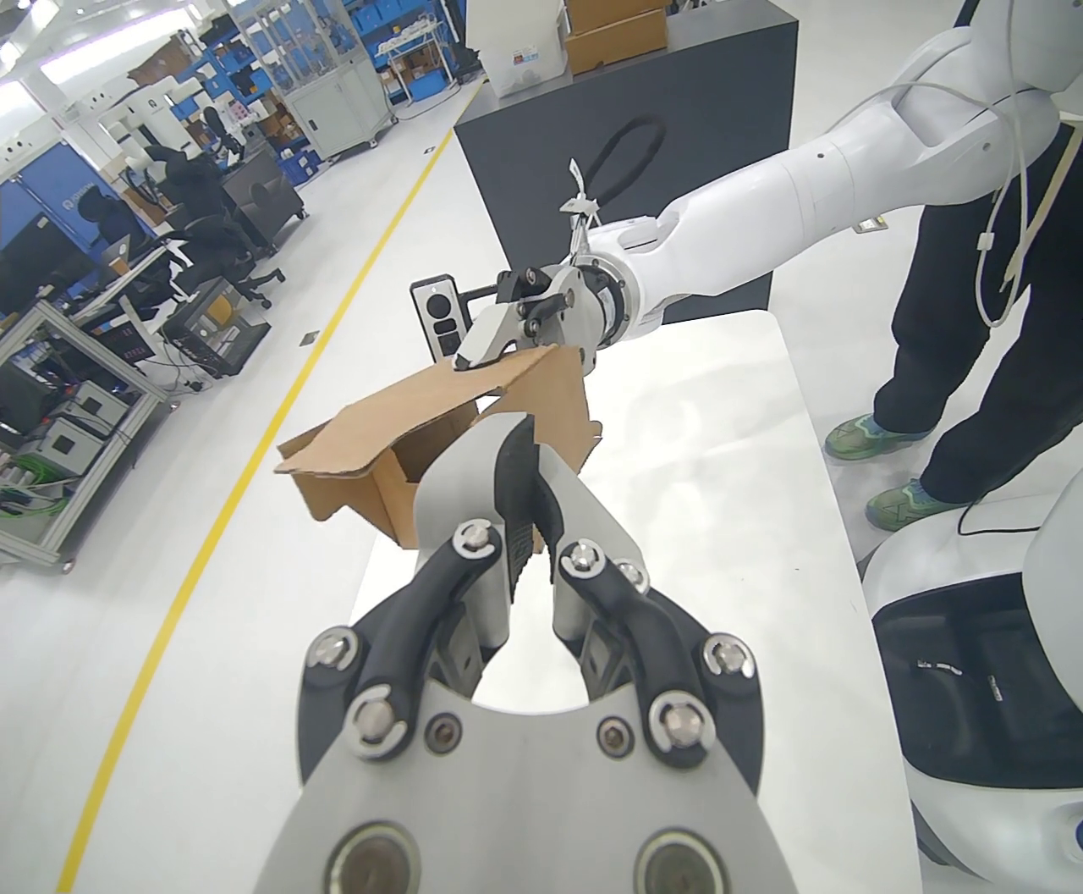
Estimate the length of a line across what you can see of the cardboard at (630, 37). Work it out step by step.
True size ≈ 20.8 cm
Edge pixels: (568, 56), (666, 27)
Apparent size = √((666 - 568)² + (56 - 27)²) = 102 px
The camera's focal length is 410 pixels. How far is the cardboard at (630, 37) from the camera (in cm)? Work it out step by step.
Distance from the camera = focal length × true size / apparent size = 410 × 20.8 / 102 = 83.6 cm
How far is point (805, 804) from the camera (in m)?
0.307
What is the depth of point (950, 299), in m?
0.647
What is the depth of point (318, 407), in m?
2.003
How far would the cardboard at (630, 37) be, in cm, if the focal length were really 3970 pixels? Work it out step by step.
Distance from the camera = focal length × true size / apparent size = 3970 × 20.8 / 102 = 809.6 cm
